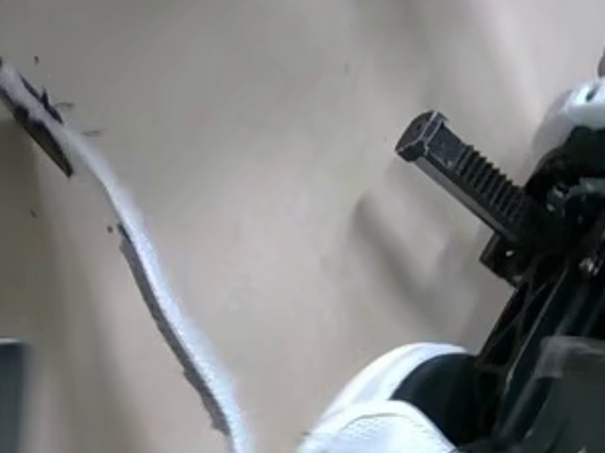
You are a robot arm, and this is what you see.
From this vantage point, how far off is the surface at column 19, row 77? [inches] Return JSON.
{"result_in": 5.7}
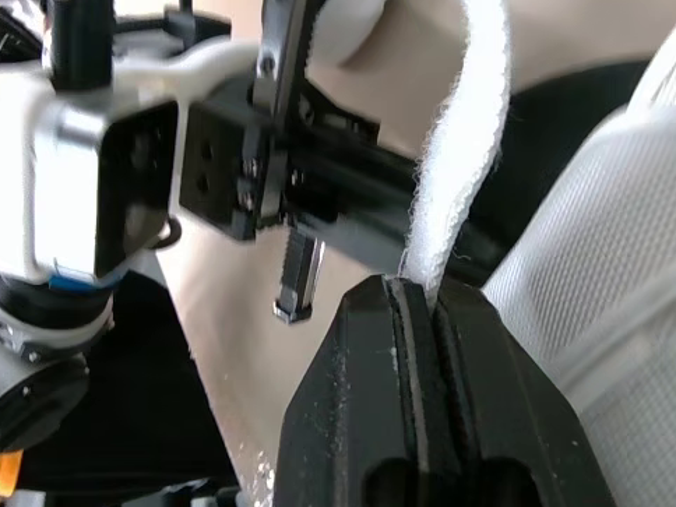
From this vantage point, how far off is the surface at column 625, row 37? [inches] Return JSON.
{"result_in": 5.6}
